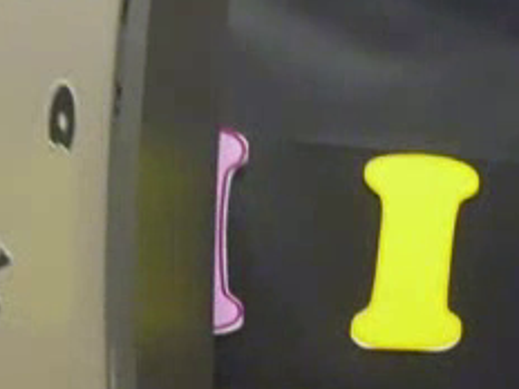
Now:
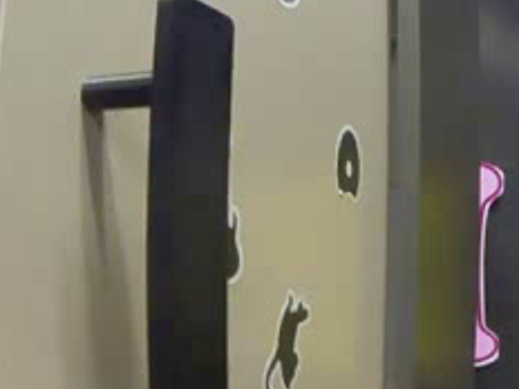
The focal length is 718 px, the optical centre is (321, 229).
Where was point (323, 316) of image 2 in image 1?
[31, 266]
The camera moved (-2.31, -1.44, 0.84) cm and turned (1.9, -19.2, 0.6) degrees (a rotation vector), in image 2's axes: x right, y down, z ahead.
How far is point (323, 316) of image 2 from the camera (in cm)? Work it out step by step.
In image 1: (31, 266)
Lens distortion: too large to triangulate
Estimated depth ≈ 33.8 cm
